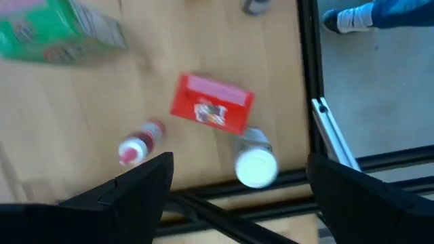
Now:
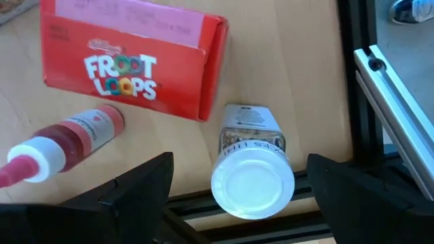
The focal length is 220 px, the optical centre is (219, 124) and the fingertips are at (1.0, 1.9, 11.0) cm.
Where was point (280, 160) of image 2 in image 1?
[271, 156]
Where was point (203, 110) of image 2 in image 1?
[241, 130]
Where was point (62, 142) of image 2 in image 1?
[145, 142]
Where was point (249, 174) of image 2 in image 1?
[256, 163]
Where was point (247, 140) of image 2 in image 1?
[255, 146]
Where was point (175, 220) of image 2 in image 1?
[198, 200]
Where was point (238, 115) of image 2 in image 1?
[248, 133]
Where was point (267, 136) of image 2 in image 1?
[263, 145]
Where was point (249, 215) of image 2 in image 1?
[254, 185]
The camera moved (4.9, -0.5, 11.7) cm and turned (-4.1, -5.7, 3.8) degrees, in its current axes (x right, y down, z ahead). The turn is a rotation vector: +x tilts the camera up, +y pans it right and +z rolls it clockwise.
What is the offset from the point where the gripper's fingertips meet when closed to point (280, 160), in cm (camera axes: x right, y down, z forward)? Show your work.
In image 1: (271, 156)
Lens distortion: small
With the camera's turn undone = (271, 156) rotated by (4.1, 5.7, -3.8) degrees = (296, 136)
Parallax in y = 136 - 160 = -24 px
Pixels from centre = 136 - 124 = 12 px
Depth = (focal length * move down - pixels from centre * move ahead) / parallax = (220 * (-0.5) - 12 * 11.7) / (-24) = (-110 - 140.4) / (-24) = -250.4 / (-24) = 10.4 cm
Right of the camera = (x - centre x) * depth / focal length = (280 - 219) * 10.4 / 220 = 2.9 cm
Down from the camera = (y - centre y) * depth / focal length = (160 - 124) * 10.4 / 220 = 1.7 cm
Offset = (right, down, depth) - fingertips = (2.9, 1.7, 10.4) - (1.0, 1.9, 11.0) = (1.9, -0.2, -0.6) cm
Is that point where the fingertips would close? yes
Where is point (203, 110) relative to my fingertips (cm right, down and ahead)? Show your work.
In image 1: (241, 130)
Lens distortion: small
With the camera's turn undone = (241, 130) rotated by (4.1, 5.7, -3.8) degrees = (263, 112)
Parallax in x = 263 - 203 = 60 px
Pixels from centre = 263 - 219 = 44 px
Depth = (focal length * move right - pixels from centre * move ahead) / parallax = (220 * 4.9 - 44 * 11.7) / 60 = (1078 - 514.8) / 60 = 563.2 / 60 = 9.4 cm
Right of the camera = (x - centre x) * depth / focal length = (203 - 219) * 9.4 / 220 = -0.7 cm
Down from the camera = (y - centre y) * depth / focal length = (110 - 124) * 9.4 / 220 = -0.6 cm
Offset = (right, down, depth) - fingertips = (-0.7, -0.6, 9.4) - (1.0, 1.9, 11.0) = (-1.7, -2.5, -1.6) cm
Is that point where the fingertips would close? no
